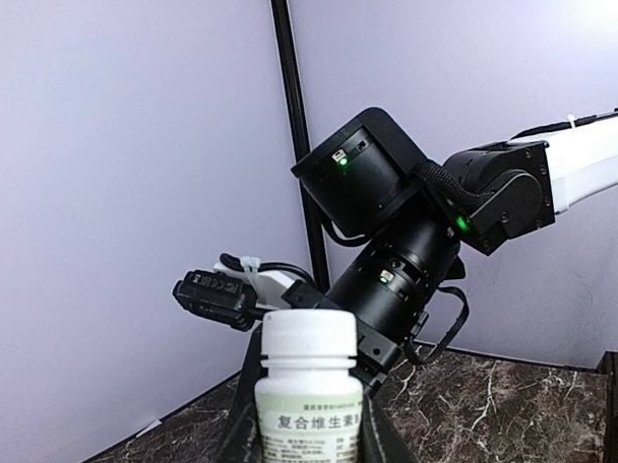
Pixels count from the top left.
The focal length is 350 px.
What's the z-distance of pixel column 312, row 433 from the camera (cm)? 7.3
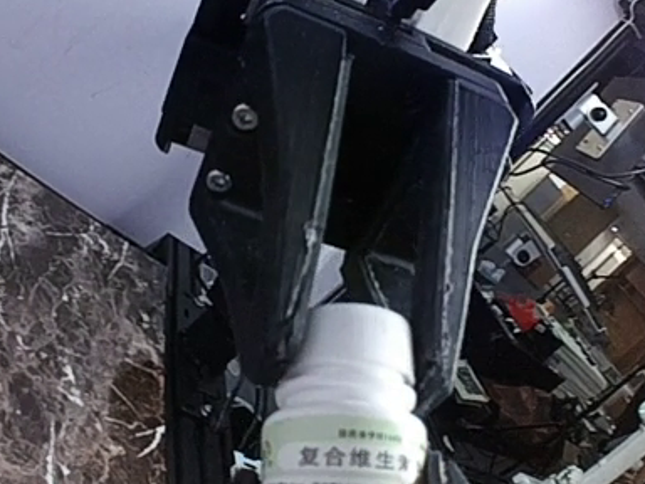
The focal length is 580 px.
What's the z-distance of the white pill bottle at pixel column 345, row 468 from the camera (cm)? 8.4
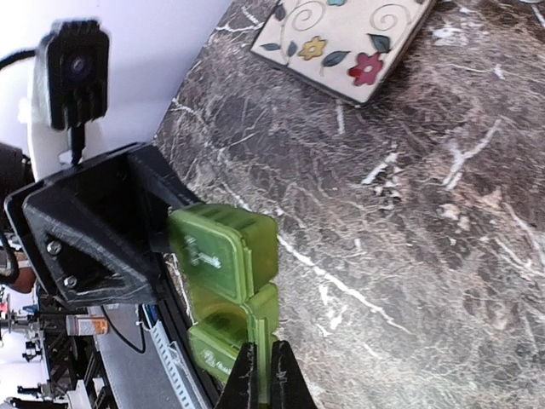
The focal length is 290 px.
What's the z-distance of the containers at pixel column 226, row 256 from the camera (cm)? 9.7
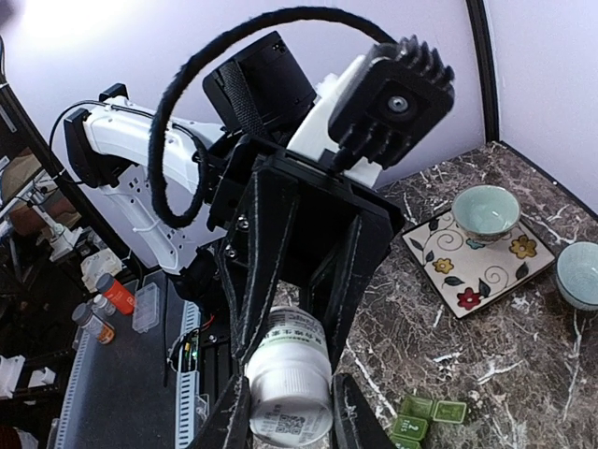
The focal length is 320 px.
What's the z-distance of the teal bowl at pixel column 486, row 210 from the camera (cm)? 48.6
